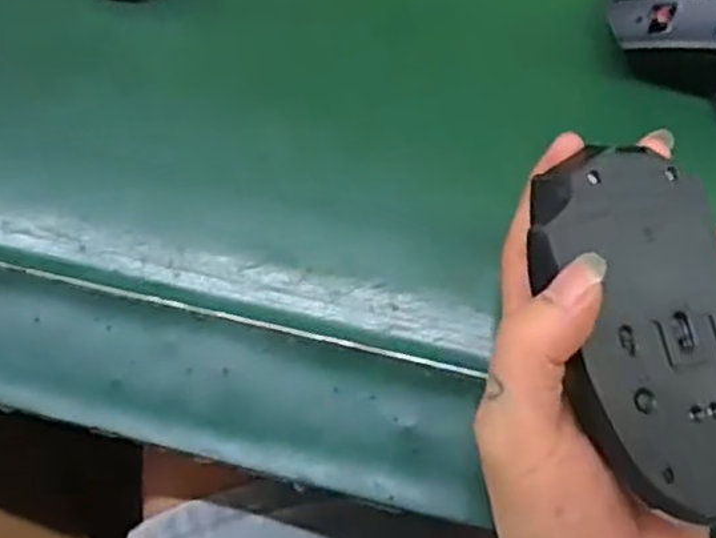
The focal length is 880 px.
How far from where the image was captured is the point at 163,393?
0.34m

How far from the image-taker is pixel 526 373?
0.24 meters

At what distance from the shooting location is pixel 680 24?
0.35 m

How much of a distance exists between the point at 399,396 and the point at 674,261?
0.11 metres

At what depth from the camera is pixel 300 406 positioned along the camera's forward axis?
336mm

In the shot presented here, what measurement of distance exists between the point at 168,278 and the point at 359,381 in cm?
9.0

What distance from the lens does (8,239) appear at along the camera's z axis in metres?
0.38

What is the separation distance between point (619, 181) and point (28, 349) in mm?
232

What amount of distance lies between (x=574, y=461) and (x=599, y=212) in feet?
0.25

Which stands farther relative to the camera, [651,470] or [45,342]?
[45,342]

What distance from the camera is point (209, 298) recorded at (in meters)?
0.36

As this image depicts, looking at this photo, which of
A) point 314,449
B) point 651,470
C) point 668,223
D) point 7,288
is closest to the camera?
point 651,470

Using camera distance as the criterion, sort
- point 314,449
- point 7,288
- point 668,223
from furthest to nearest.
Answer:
1. point 7,288
2. point 314,449
3. point 668,223

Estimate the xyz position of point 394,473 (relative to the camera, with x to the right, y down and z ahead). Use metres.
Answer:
(0.014, 0.074, 0.326)

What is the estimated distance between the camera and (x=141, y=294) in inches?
14.23

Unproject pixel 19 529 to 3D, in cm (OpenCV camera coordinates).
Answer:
(-20.0, 15.3, 54.6)

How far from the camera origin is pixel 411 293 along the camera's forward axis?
0.35 metres

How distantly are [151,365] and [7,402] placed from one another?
5.5cm

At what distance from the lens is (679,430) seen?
25.7cm

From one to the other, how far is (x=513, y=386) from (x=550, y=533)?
44 mm

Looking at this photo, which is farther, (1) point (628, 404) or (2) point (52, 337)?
(2) point (52, 337)

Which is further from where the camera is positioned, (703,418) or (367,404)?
(367,404)

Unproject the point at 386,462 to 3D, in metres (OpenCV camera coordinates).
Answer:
(0.011, 0.070, 0.327)
